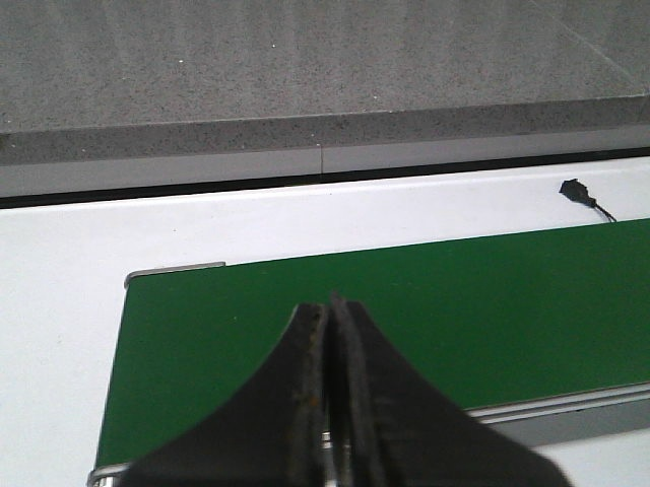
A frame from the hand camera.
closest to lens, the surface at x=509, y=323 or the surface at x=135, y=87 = surface at x=509, y=323
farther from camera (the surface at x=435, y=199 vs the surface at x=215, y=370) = surface at x=435, y=199
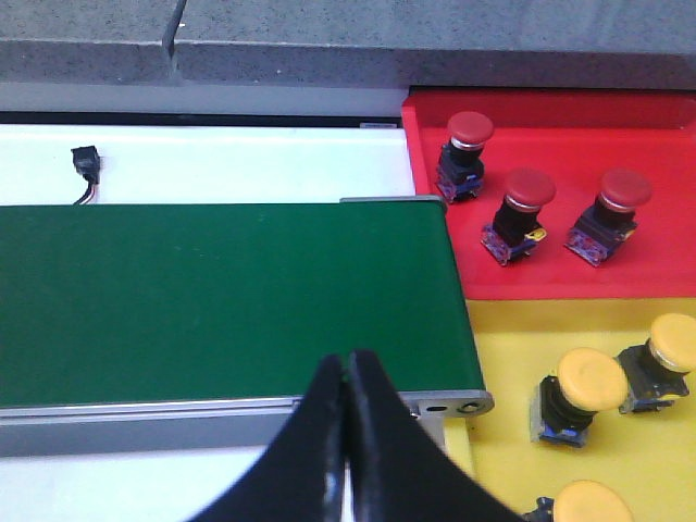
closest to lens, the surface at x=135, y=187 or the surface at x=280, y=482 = surface at x=280, y=482
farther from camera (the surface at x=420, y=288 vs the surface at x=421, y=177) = surface at x=421, y=177
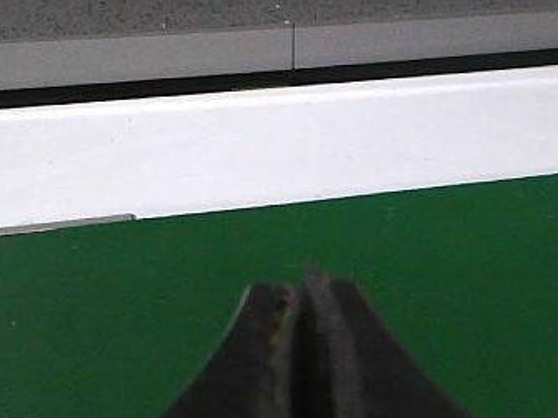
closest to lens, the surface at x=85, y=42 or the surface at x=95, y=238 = surface at x=95, y=238
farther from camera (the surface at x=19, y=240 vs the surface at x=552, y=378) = surface at x=19, y=240
